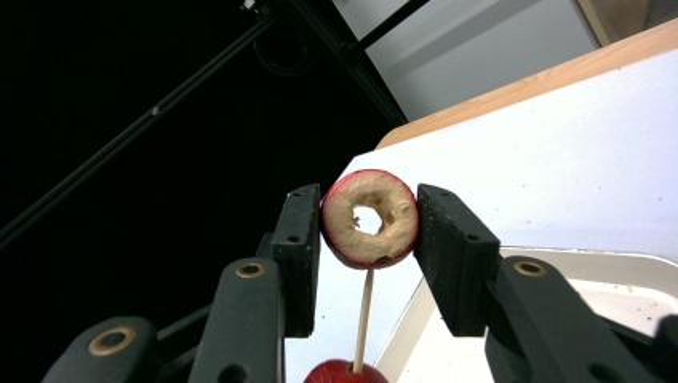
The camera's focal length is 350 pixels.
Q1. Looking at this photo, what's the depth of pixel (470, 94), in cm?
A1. approximately 148.8 cm

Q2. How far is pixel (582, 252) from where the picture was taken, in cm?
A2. approximately 18.1 cm

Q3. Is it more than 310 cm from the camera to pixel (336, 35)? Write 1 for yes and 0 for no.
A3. 0

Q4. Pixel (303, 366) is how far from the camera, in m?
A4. approximately 0.308 m

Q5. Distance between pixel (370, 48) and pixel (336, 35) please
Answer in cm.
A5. approximately 37.8 cm

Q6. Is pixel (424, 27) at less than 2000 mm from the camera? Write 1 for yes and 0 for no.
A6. 1

